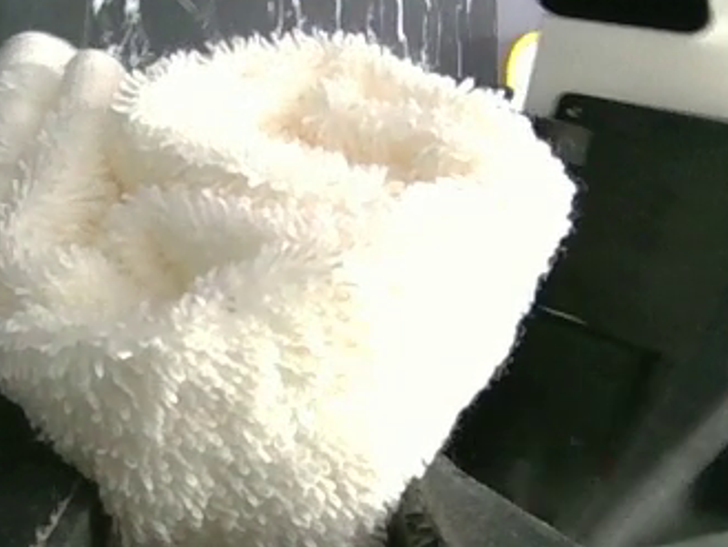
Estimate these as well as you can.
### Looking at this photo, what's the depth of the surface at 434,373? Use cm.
10.3 cm

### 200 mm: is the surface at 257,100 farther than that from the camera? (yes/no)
No

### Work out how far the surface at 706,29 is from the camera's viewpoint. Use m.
0.202 m

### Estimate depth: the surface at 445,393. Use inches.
4.1 in

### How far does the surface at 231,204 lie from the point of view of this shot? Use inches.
4.2 in

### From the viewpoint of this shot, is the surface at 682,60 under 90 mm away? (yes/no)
No

